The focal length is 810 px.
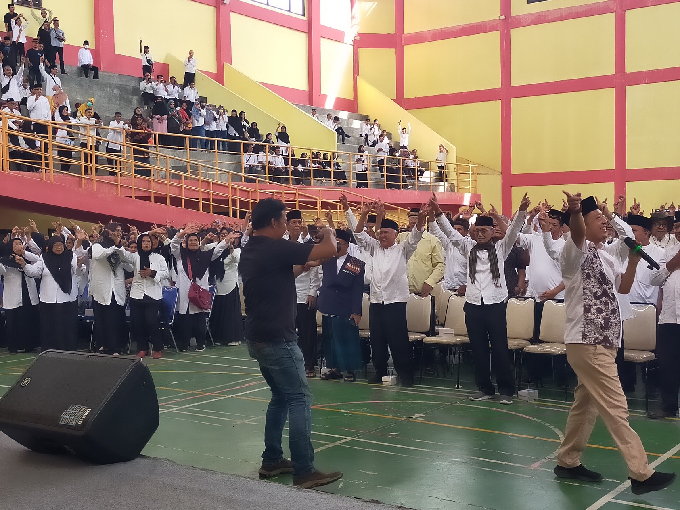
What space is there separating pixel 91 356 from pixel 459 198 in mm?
20747

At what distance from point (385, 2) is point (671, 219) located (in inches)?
894

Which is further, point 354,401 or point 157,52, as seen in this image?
point 157,52

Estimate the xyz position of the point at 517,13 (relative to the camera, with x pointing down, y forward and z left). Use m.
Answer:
(-7.73, 26.03, -5.69)

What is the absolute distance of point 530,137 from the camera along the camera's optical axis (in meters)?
26.0

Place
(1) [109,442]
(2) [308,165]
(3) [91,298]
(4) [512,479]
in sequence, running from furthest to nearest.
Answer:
(2) [308,165]
(3) [91,298]
(4) [512,479]
(1) [109,442]

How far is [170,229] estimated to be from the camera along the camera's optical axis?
13812mm

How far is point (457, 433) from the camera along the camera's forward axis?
6.40 m

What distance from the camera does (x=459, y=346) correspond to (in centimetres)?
867

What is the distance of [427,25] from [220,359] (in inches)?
796

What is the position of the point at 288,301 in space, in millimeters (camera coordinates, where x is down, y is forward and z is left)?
(275, 4840, 305)

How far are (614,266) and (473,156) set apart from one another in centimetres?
2259

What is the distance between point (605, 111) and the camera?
24.6 metres

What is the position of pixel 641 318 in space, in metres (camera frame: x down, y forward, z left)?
(0.60, 7.65, -2.84)

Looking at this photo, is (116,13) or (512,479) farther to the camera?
(116,13)

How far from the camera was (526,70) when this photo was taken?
1021 inches

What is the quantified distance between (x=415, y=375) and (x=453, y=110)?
19570 millimetres

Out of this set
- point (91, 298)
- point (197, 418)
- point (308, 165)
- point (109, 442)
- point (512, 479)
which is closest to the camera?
point (109, 442)

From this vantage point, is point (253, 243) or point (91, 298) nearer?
point (253, 243)

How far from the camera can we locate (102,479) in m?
4.02

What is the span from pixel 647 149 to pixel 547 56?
432 cm

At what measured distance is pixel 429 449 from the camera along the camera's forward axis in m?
5.88

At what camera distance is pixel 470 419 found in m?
6.92
